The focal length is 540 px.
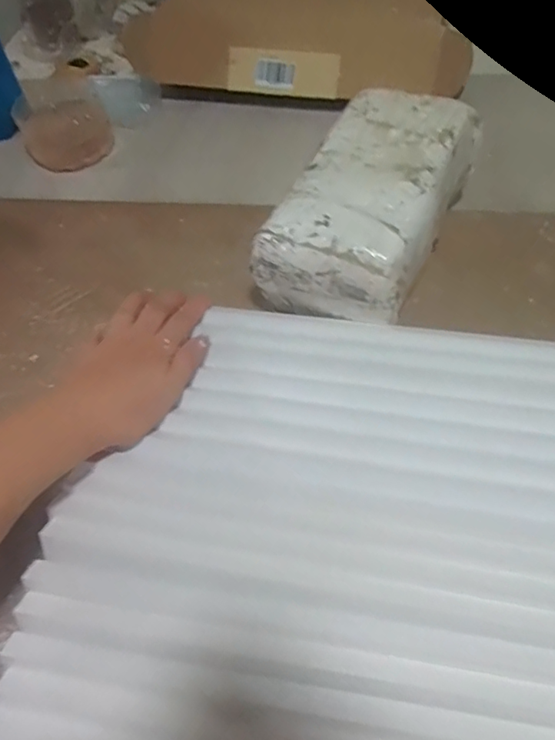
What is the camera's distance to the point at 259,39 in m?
0.714

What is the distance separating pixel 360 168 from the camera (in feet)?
1.414

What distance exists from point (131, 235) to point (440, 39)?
41.4cm

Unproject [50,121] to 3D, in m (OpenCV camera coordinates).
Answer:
(-0.271, -0.296, 0.650)

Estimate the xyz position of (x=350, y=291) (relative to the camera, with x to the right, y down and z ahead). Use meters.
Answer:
(0.055, -0.059, 0.411)

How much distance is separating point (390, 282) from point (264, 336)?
4.28 inches

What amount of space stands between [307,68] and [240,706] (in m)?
0.662

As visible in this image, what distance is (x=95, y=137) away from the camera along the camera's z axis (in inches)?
26.18

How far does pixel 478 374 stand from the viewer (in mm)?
402

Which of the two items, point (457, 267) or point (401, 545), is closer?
point (401, 545)

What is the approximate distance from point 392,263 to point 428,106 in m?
0.191

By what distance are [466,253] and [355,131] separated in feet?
0.509

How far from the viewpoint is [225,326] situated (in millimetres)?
444

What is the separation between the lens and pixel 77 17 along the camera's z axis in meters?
0.843

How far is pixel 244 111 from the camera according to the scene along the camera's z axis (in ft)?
2.306

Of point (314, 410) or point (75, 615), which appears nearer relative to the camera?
point (75, 615)

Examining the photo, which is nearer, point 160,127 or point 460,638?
point 460,638

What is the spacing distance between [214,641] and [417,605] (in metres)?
0.115

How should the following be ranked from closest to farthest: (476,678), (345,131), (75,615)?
(476,678), (75,615), (345,131)

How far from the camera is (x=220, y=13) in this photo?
69.8 cm

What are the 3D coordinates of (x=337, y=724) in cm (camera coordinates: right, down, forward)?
(3.0, 17.5, 27.0)

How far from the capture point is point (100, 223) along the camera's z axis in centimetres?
57.6

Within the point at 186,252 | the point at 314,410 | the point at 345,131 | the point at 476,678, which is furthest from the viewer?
the point at 186,252
